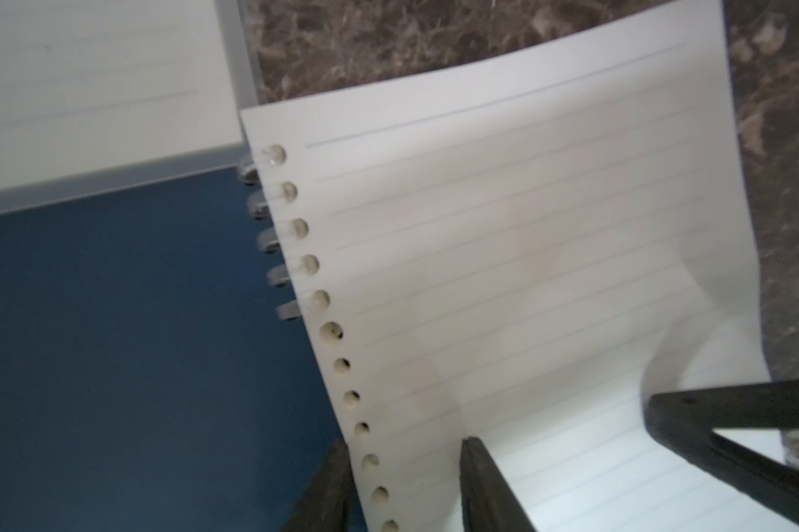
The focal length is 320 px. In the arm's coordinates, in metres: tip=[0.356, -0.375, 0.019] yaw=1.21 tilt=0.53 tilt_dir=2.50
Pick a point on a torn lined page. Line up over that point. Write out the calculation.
Torn lined page: at (521, 206)
Spot straight below the gripper: (404, 456)
Gap right in the image: about 0.038 m
Gap up in the image: about 0.072 m
Image right, in the arm's axes = (cos(yaw), sin(yaw)) = (cos(1.21), sin(1.21)) = (0.353, 0.936)
Image up, in the arm's axes = (-sin(yaw), cos(yaw)) = (-0.936, 0.353)
Move = gap right * image right + gap up * image up = 0.038 * (0.353, 0.936) + 0.072 * (-0.936, 0.353) = (-0.054, 0.061) m
Target = tip + move = (0.356, -0.375) + (-0.054, 0.061) = (0.302, -0.314) m
Length of the move = sqrt((-0.054)^2 + 0.061^2) = 0.081 m
Lined up already (within 0.02 m)? 0.081 >= 0.02, so no
